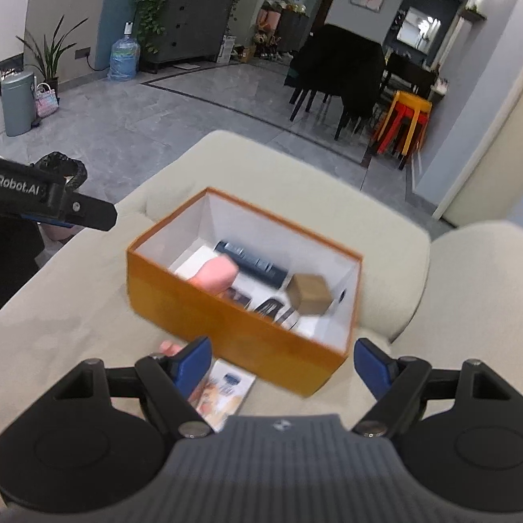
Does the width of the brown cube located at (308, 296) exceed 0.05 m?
Yep
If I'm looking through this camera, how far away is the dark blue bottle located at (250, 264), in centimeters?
50.0 cm
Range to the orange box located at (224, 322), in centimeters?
34.8 cm
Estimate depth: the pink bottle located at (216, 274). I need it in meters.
0.411 m
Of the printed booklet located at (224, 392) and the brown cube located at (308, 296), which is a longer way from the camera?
The brown cube
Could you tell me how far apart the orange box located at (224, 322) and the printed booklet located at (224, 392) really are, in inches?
3.7 in
